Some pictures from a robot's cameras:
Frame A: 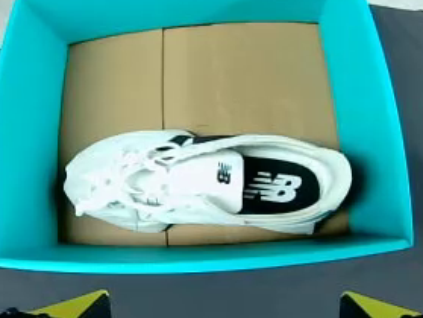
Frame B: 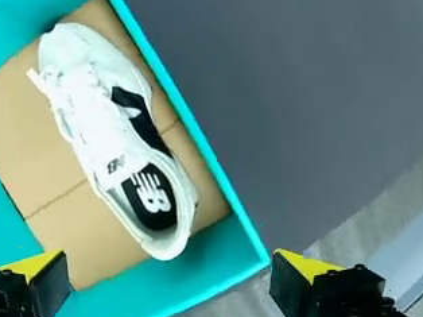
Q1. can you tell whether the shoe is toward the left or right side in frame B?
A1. left

